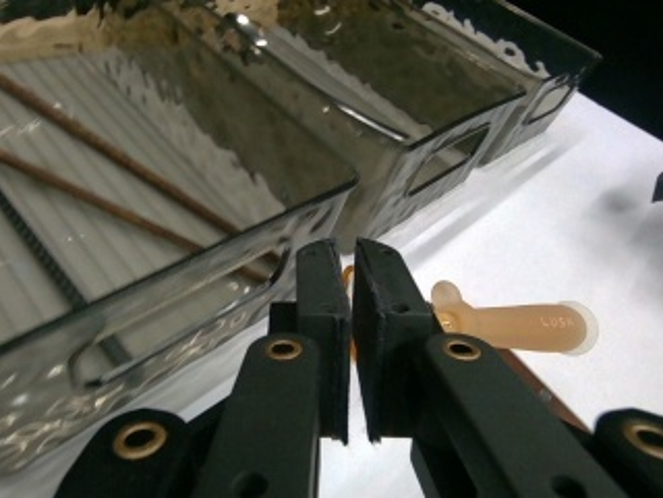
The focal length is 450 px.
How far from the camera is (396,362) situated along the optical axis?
7.9 centimetres

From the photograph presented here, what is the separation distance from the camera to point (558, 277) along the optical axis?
12.03 inches

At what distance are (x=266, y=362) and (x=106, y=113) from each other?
264 mm

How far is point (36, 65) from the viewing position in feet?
0.931

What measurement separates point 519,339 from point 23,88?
0.297 m

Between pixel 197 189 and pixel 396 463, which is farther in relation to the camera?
pixel 197 189

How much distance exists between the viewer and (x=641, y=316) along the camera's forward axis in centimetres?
30.5

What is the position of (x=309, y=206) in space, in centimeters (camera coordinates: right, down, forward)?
(-0.8, -1.5, 16.0)

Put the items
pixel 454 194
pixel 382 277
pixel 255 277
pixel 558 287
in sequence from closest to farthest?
1. pixel 382 277
2. pixel 255 277
3. pixel 558 287
4. pixel 454 194

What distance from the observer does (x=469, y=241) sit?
30.1 centimetres

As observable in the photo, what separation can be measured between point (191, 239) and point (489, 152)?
0.815 feet

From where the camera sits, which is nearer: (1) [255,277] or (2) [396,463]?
(2) [396,463]

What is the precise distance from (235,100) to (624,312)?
0.277 metres

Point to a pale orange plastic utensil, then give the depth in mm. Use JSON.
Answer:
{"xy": [519, 322], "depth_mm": 148}

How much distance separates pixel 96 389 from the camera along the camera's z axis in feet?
0.473

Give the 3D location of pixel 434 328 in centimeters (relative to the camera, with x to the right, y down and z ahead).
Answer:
(1.8, 1.4, 8.0)

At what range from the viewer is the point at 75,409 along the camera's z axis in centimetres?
14.2

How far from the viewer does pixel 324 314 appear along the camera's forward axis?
7.9 centimetres
